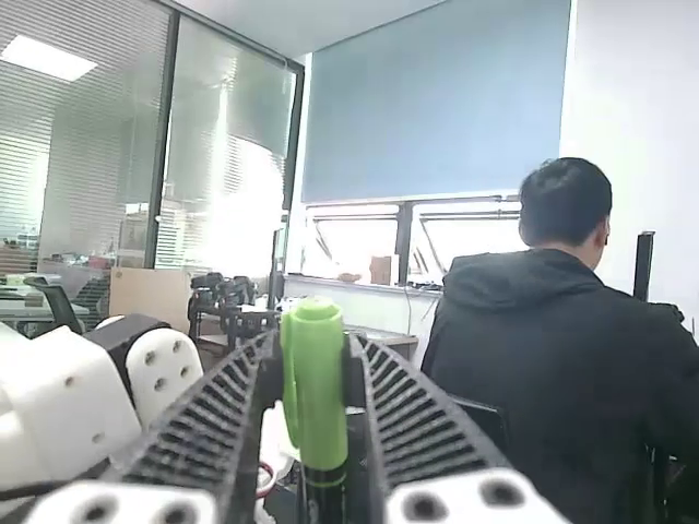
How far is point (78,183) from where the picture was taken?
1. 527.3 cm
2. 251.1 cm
2
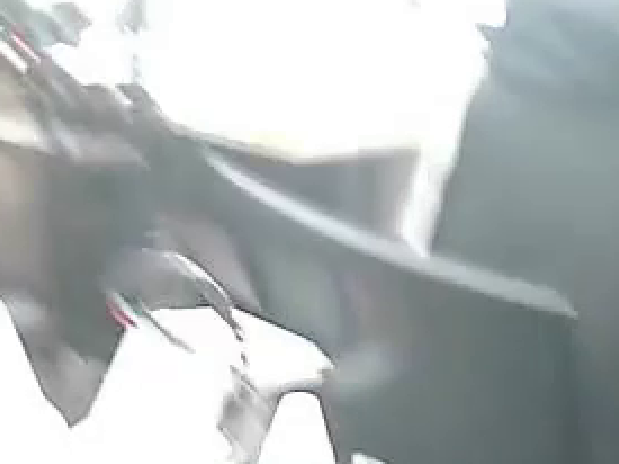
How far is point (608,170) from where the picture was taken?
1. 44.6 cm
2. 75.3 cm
2
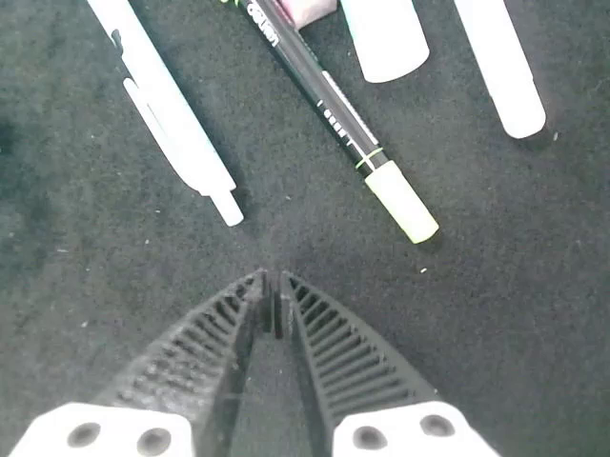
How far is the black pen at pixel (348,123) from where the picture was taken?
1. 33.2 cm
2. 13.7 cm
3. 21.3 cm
2
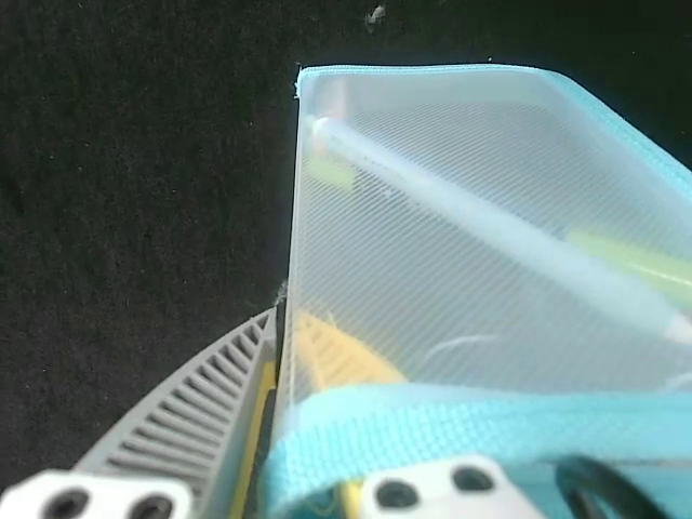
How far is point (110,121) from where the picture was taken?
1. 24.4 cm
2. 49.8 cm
1
